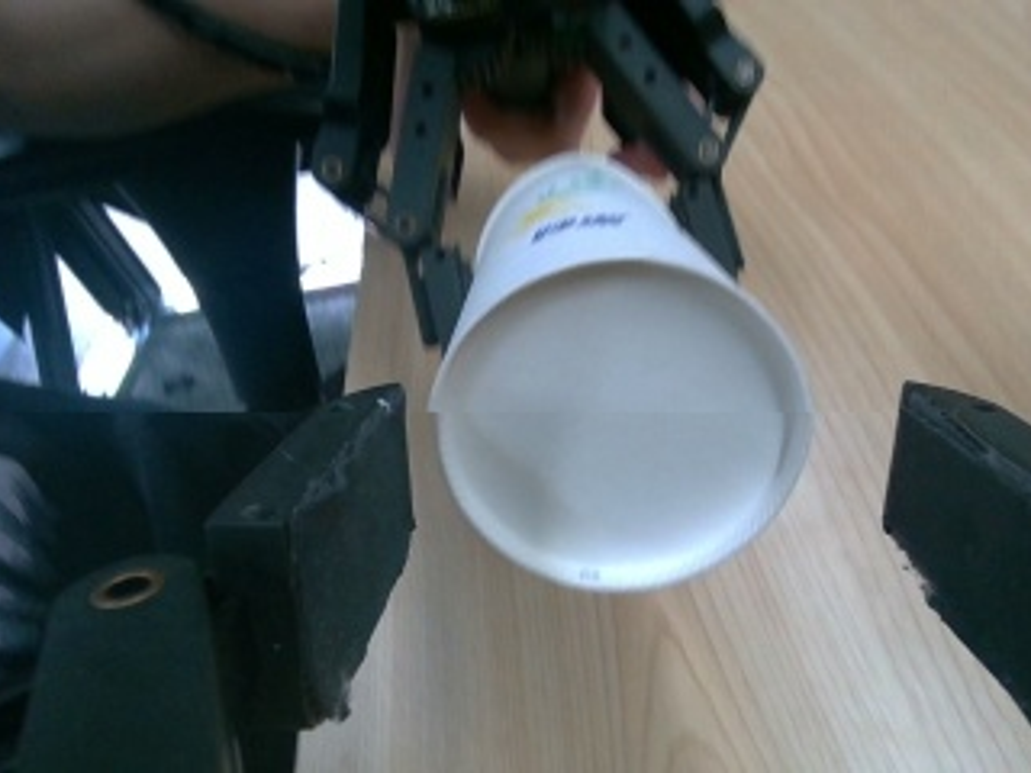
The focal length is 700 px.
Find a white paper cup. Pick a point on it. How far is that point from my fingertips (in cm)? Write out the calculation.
Where the fingertips would meet: pixel (643, 426), depth ≈ 11.2 cm
White paper cup: pixel (620, 404), depth ≈ 11.6 cm
Ahead = object depth − fingertip depth = 11.6 − 11.2 = 0.4 cm
Right of the fingertips ≈ -0.4 cm
Down from the fingertips ≈ -0.3 cm
Straight-line distance = √(ahead² + right² + down²) = √(0.4² + (-0.4)² + (-0.3)²) = 0.6 cm
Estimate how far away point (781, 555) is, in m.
0.204
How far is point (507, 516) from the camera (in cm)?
11.8
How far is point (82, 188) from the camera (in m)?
0.370
